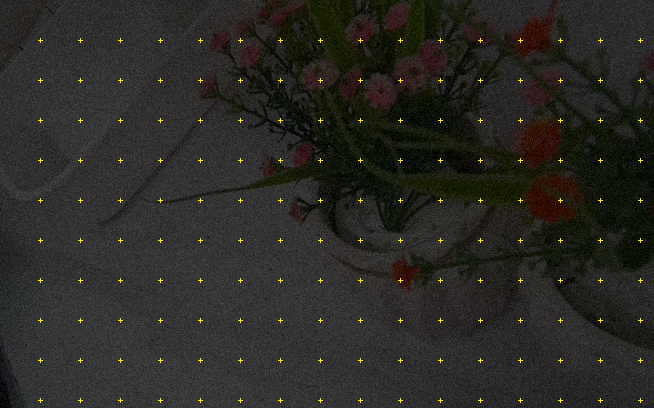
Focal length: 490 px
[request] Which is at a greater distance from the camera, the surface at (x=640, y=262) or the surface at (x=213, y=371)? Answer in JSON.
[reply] {"estimate": "surface at (x=213, y=371)"}
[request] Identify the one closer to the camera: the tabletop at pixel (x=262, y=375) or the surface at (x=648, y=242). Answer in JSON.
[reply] {"estimate": "surface at (x=648, y=242)"}
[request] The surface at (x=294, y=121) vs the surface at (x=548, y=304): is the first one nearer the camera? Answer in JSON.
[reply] {"estimate": false}
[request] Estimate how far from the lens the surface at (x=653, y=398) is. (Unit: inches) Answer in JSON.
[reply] {"estimate_in": 6.5}
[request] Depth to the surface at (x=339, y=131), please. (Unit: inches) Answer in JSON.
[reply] {"estimate_in": 6.8}
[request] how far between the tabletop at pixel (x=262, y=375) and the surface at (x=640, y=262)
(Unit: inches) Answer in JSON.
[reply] {"estimate_in": 8.1}
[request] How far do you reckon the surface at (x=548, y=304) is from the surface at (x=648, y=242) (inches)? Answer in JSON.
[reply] {"estimate_in": 1.9}
